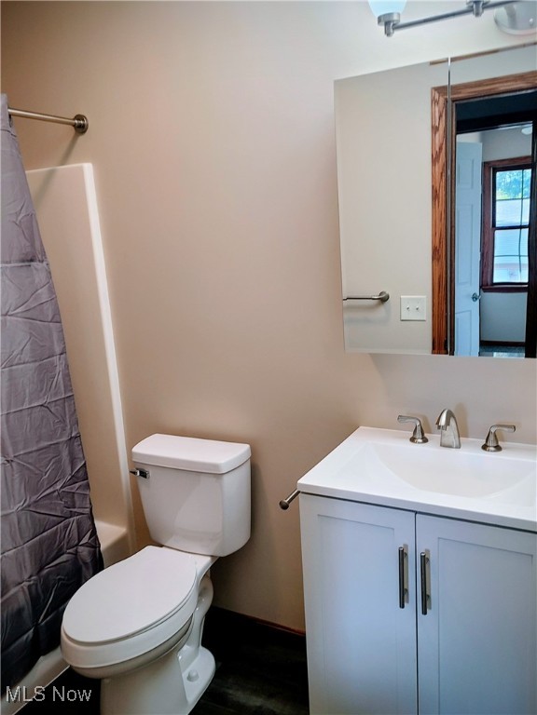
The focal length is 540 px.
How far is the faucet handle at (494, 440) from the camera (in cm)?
151.6
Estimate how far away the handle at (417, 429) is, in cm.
163.7
